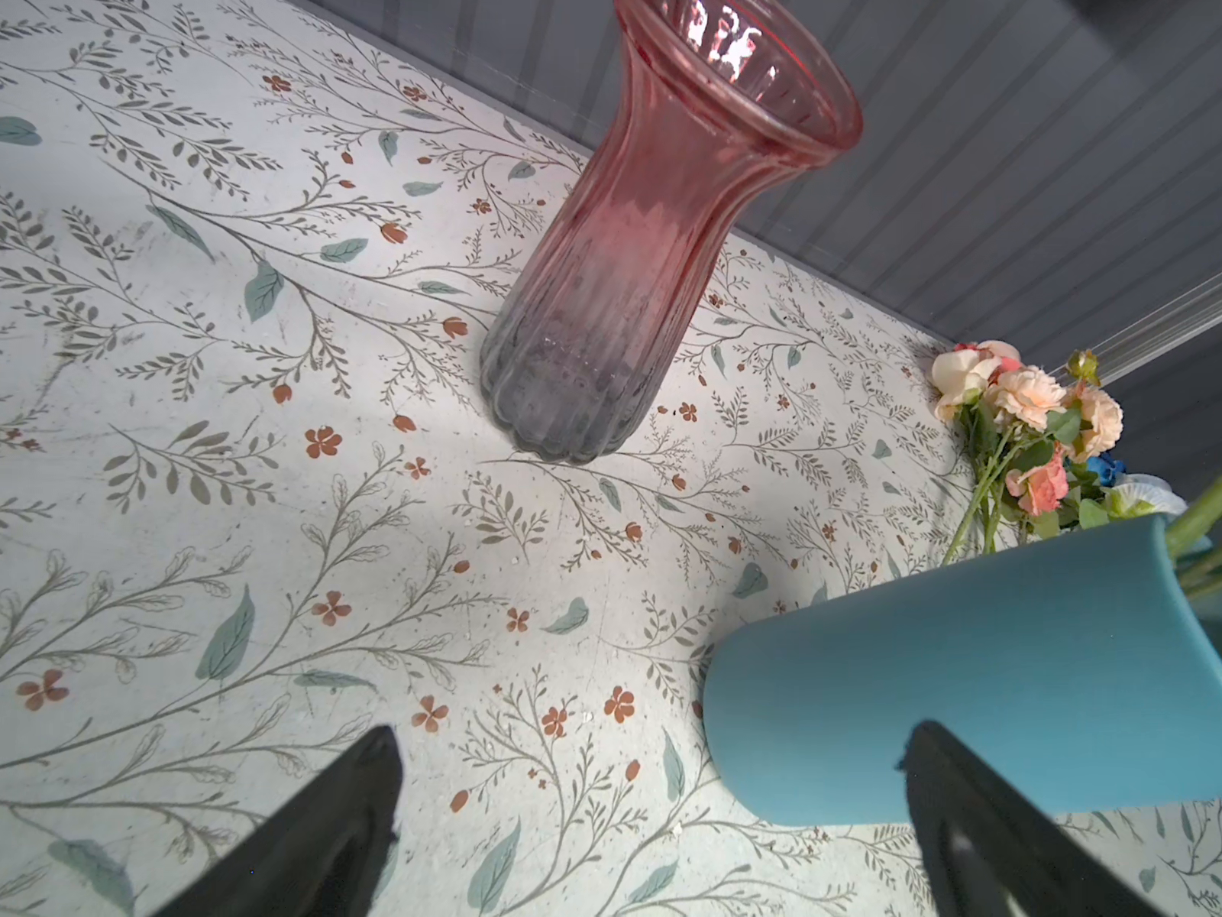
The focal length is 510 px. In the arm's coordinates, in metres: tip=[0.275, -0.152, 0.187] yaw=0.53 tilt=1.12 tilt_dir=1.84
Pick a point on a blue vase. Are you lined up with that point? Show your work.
Blue vase: pixel (1032, 674)
Where the gripper would land if it went straight down: (467, 789)
Gap right in the picture: about 0.126 m
Gap up in the picture: about 0.023 m
Picture right, in the arm's axes = (cos(yaw), sin(yaw)) = (cos(0.53), sin(0.53)) = (0.863, 0.506)
Picture up, in the arm's axes = (-sin(yaw), cos(yaw)) = (-0.506, 0.863)
Move = gap right * picture right + gap up * picture up = 0.126 * (0.863, 0.506) + 0.023 * (-0.506, 0.863) = (0.097, 0.084) m
Goal = tip + move = (0.275, -0.152) + (0.097, 0.084) = (0.372, -0.068) m
Distance to move = sqrt(0.097^2 + 0.084^2) = 0.128 m
Lined up (within 0.02 m)? 0.128 >= 0.02, so no
